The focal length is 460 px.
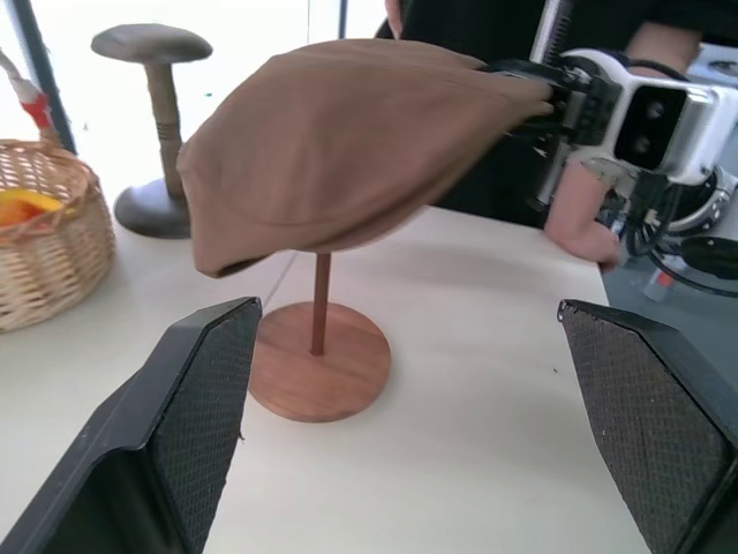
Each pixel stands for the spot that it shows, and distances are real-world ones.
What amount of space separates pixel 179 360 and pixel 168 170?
53.2 centimetres

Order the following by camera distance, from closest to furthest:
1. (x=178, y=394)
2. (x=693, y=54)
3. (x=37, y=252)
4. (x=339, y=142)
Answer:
(x=178, y=394) → (x=339, y=142) → (x=37, y=252) → (x=693, y=54)

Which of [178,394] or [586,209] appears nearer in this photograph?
[178,394]

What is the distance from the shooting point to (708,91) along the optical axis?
0.21 meters

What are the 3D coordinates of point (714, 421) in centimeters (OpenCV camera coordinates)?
(4.6, 1.9, 6.0)

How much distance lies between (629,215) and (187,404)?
26.7 cm

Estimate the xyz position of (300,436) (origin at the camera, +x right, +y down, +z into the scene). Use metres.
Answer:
(-0.054, 0.124, 0.356)

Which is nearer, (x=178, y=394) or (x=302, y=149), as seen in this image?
(x=178, y=394)

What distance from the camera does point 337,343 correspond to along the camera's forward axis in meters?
0.42

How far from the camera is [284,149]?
236 millimetres

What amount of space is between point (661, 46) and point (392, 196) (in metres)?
0.50

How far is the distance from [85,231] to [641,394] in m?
0.46

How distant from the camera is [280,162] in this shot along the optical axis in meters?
0.24

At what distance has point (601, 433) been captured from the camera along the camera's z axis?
0.284ft

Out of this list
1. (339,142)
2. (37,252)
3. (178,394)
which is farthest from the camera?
(37,252)

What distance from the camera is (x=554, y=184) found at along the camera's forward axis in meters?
0.27

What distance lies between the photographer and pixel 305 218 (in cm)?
23.4

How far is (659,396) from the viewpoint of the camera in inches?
2.78

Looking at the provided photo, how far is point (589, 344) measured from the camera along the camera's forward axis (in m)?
0.09

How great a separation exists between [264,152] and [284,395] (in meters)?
0.21

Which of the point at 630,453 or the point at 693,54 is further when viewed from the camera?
the point at 693,54

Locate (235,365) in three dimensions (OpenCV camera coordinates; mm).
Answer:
(-26, 17, 88)
